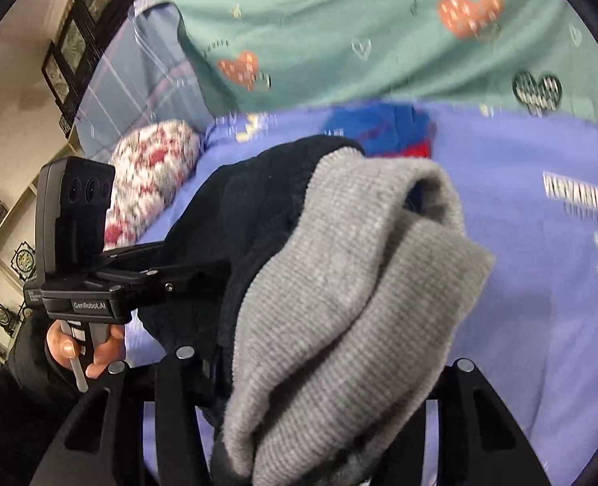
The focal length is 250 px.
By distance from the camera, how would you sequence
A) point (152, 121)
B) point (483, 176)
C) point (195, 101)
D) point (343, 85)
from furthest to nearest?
point (152, 121) > point (195, 101) > point (343, 85) > point (483, 176)

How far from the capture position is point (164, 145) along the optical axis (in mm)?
631

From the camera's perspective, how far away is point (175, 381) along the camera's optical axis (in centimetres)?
6.0

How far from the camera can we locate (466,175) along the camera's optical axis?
1.024 feet

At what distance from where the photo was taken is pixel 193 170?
72.9 centimetres

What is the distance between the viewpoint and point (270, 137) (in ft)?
1.93

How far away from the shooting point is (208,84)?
60.5 centimetres

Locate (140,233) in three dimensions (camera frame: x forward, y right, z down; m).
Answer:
(0.597, -0.452, -0.029)

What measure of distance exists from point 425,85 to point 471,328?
485 millimetres

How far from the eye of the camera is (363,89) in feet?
1.57

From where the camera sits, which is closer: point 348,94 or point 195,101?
point 348,94

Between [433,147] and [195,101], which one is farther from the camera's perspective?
[195,101]

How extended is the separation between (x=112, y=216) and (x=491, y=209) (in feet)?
2.78

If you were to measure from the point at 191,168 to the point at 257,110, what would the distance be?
0.28 meters

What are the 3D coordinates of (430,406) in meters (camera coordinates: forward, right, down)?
(0.175, 0.129, 0.158)

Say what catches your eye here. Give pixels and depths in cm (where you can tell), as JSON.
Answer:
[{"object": "floral pillow", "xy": [152, 170], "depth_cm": 61.3}, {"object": "grey ribbed band", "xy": [355, 302]}]

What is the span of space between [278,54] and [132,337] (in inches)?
27.93

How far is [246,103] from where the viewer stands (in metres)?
0.67
